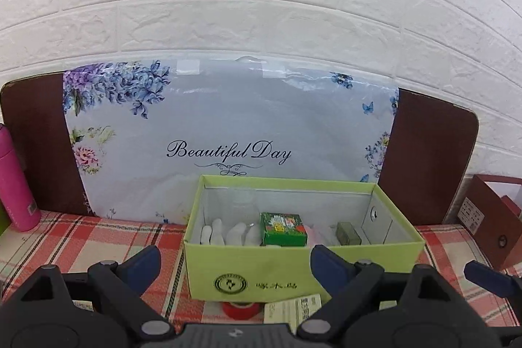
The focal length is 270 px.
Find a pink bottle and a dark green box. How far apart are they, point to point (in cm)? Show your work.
Pink bottle: at (2, 161), depth ≈ 31.4 cm
Dark green box: at (280, 229), depth ≈ 37.8 cm
Gap across the image ≈ 44.7 cm
Depth gap = 37.8 - 31.4 = 6.4 cm
Total distance = sqrt(gap across the image^2 + depth gap^2) = sqrt(44.7^2 + 6.4^2) = 45.2 cm
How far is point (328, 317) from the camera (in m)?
0.06
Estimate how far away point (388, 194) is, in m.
0.41
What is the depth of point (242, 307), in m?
0.29
